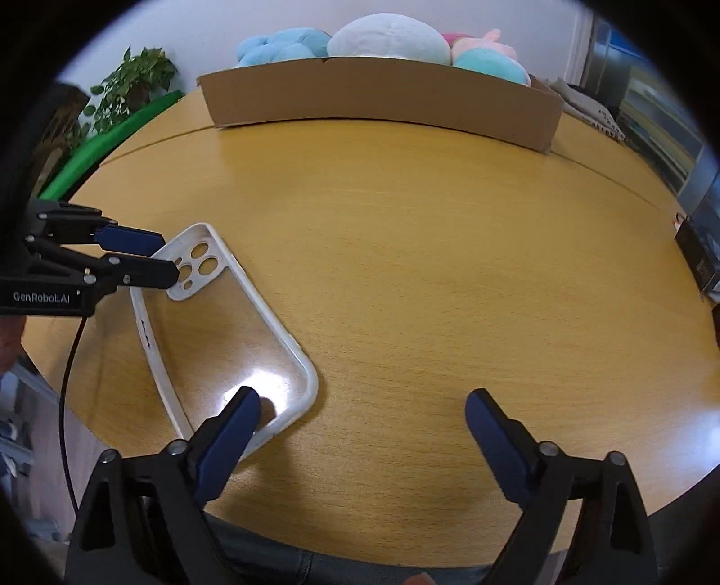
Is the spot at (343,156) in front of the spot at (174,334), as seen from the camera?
no
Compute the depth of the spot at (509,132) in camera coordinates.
0.230 metres
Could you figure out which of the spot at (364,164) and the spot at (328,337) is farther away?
the spot at (364,164)
